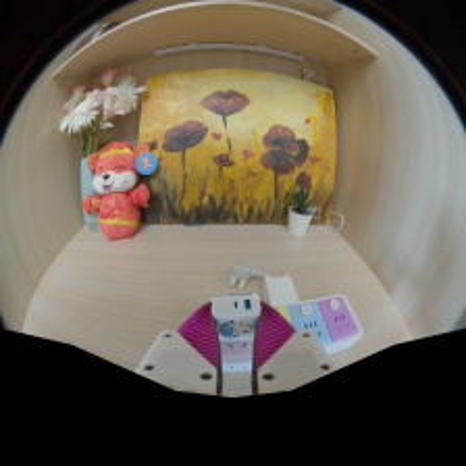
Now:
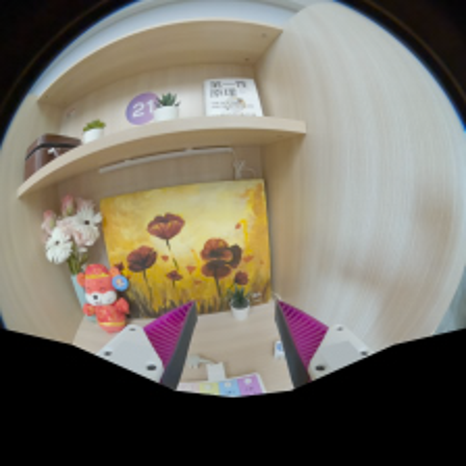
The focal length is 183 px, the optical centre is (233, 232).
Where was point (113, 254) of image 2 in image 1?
[146, 131]
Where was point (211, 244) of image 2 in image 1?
[276, 130]
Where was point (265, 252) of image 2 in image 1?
[332, 159]
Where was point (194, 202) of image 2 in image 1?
[263, 86]
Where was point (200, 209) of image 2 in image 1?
[269, 93]
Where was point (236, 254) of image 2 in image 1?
[302, 150]
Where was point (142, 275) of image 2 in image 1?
[180, 157]
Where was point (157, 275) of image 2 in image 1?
[200, 158]
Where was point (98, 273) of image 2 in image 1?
[120, 148]
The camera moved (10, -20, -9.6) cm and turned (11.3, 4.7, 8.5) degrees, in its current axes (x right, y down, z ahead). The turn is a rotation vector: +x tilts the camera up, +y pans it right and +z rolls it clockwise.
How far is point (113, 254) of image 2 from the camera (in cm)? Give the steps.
In image 1: (146, 131)
Lens distortion: too large to triangulate
Depth ≈ 45.8 cm
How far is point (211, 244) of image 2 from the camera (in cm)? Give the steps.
In image 1: (276, 130)
Lens distortion: too large to triangulate
Depth ≈ 50.6 cm
